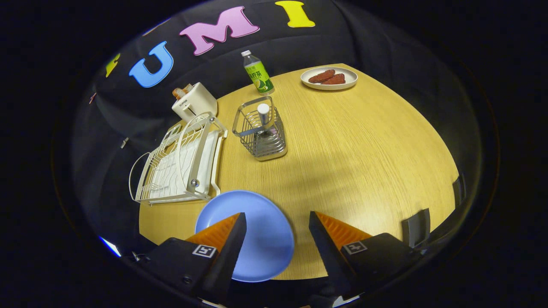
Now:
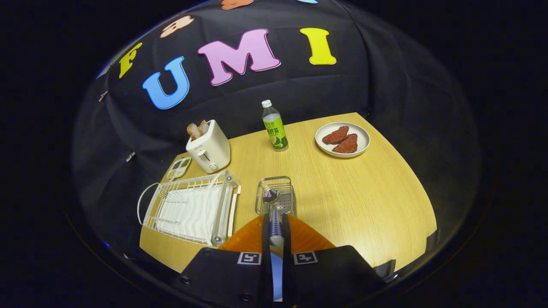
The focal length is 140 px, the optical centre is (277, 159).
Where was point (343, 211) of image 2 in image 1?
[341, 134]
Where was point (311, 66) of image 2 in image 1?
[291, 29]
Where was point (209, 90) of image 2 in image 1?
[193, 60]
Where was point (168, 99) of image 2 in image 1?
[154, 77]
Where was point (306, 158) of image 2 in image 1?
[293, 95]
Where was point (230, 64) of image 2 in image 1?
[211, 36]
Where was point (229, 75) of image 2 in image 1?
[211, 44]
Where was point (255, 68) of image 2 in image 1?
[235, 35]
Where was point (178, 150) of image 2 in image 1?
[170, 124]
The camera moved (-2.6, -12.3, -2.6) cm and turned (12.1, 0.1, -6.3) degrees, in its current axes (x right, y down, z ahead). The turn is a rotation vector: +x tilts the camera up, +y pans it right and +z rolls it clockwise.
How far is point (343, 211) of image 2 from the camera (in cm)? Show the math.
In image 1: (341, 134)
Lens distortion: too large to triangulate
Depth: about 27.4 cm
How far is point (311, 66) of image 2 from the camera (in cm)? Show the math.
In image 1: (291, 29)
Lens distortion: too large to triangulate
Depth: about 52.0 cm
